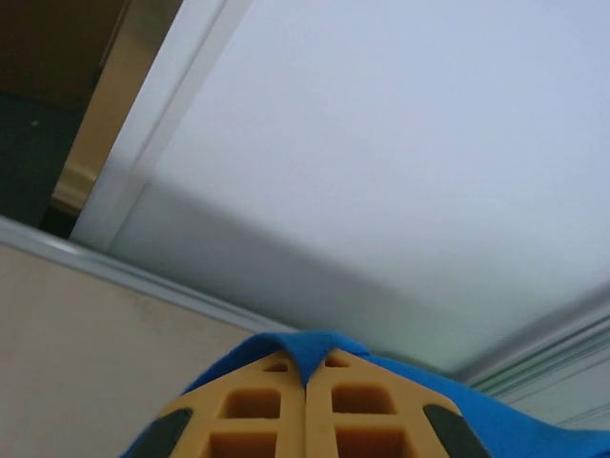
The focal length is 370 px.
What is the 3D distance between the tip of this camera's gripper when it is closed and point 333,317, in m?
0.752

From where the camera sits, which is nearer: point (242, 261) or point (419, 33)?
point (419, 33)

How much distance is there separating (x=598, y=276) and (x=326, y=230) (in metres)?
0.622

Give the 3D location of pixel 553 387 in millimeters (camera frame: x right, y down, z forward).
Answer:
(565, 361, 823)

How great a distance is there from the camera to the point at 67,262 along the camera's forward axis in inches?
21.20

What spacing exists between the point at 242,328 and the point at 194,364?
123 millimetres

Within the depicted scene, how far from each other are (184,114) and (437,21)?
1.137ft

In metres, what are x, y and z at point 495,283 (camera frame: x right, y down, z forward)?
(0.414, 0.122, 0.788)

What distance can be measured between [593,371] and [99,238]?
1.017 m

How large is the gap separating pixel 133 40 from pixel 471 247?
2.126 ft

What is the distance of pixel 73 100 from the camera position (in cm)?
166.6

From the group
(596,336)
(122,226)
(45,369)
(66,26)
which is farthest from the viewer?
(66,26)

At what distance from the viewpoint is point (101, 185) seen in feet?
1.870

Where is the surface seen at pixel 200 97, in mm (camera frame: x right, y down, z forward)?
(-135, -173, 498)

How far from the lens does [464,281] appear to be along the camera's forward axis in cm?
77.6

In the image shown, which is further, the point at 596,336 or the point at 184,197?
the point at 596,336

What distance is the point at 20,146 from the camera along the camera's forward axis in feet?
5.150

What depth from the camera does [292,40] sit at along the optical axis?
0.457 m

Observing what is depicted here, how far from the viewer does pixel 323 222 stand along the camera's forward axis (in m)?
0.647

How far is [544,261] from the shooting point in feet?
2.465

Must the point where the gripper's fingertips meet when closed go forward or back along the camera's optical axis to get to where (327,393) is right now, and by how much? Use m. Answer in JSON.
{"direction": "back", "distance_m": 0.026}

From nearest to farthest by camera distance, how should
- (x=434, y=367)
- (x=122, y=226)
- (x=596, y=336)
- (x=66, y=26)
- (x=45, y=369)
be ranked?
(x=45, y=369) < (x=122, y=226) < (x=596, y=336) < (x=434, y=367) < (x=66, y=26)

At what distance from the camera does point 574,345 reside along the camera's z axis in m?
0.821

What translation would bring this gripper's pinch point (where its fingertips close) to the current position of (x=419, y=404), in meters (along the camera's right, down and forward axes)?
(0.020, -0.004, -0.031)

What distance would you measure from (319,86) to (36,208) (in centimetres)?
50.5

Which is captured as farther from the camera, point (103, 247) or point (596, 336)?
point (596, 336)

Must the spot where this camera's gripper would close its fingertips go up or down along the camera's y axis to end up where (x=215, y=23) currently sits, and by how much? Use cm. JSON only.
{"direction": "up", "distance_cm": 27.6}
